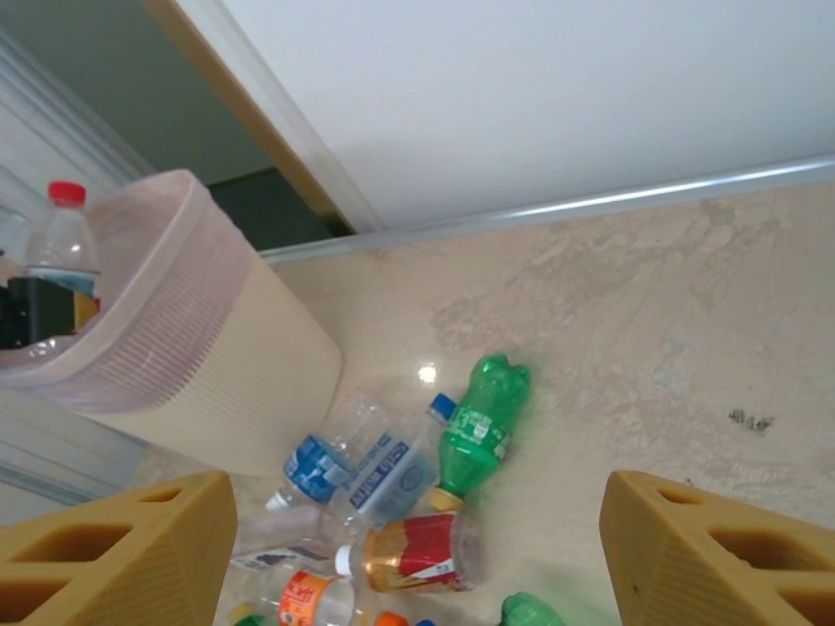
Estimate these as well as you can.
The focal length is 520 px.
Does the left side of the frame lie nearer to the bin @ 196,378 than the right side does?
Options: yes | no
yes

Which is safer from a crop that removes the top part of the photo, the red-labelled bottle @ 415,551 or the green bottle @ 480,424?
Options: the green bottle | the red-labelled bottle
the red-labelled bottle

